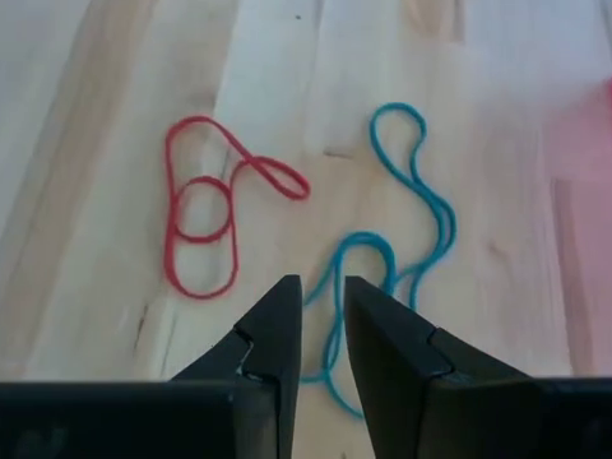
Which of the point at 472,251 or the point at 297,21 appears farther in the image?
the point at 297,21

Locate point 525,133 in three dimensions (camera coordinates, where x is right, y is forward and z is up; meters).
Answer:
(0.120, 0.229, 0.053)

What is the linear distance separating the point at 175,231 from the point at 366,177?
0.092 metres

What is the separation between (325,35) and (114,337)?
7.35 inches

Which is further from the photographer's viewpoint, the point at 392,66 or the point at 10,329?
the point at 392,66

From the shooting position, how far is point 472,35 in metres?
0.250

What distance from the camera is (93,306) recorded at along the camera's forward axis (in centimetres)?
16.1

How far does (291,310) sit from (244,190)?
11.4 cm

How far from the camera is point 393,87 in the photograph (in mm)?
225

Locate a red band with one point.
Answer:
(211, 203)

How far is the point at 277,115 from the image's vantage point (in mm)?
206

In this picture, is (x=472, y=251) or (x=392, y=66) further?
(x=392, y=66)

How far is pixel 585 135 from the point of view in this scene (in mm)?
236

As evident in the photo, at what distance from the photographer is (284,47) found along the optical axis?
22.2cm

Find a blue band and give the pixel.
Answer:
(389, 260)

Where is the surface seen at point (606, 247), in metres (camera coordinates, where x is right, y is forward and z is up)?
(0.150, 0.211, -0.009)

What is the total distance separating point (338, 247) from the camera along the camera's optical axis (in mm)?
186

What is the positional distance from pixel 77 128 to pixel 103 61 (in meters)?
0.040

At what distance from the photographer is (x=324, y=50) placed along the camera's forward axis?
0.226 meters
